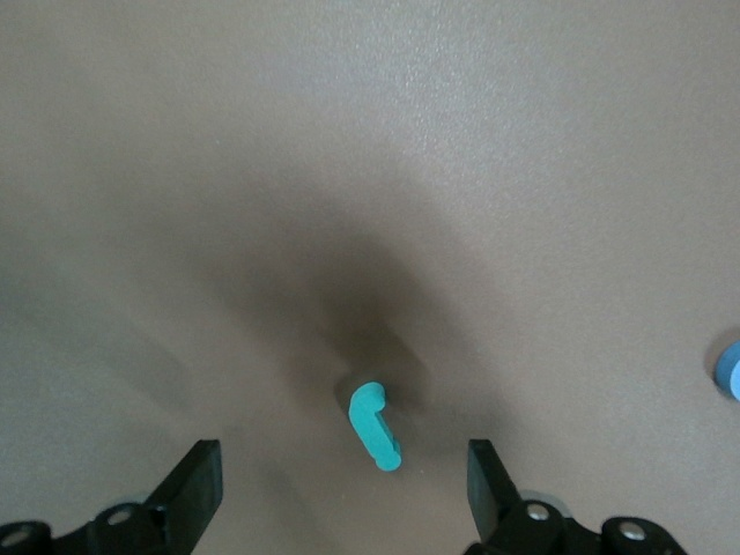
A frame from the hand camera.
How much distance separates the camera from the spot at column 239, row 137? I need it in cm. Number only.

14.3

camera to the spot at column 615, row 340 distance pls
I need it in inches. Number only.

6.4

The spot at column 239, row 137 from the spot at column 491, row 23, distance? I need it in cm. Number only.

8.5

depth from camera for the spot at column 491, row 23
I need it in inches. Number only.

5.3

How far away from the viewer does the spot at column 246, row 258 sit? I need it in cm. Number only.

15.3

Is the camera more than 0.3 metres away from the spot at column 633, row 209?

no

